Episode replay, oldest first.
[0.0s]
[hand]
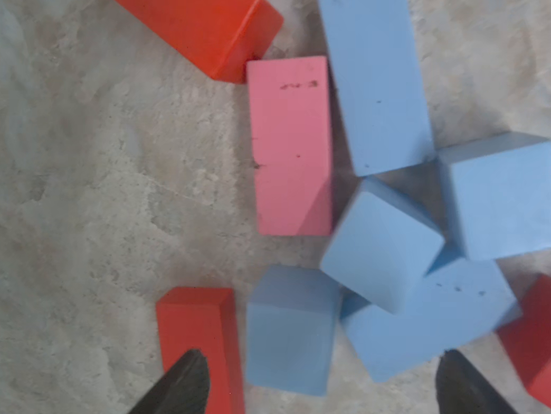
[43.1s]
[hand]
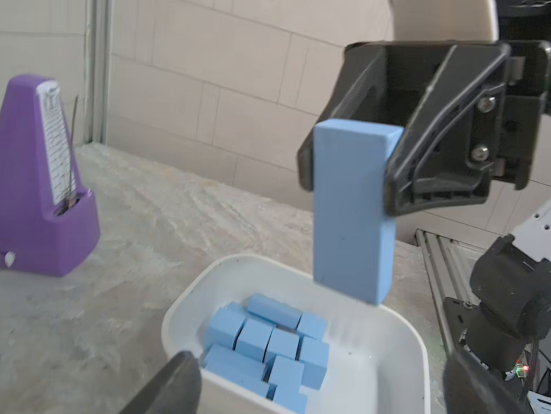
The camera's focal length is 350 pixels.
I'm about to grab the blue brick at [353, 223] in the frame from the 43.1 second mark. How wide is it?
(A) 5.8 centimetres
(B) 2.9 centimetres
B
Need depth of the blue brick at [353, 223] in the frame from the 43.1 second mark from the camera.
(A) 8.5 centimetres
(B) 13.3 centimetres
B
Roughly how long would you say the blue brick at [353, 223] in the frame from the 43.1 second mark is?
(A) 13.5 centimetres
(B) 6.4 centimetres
B
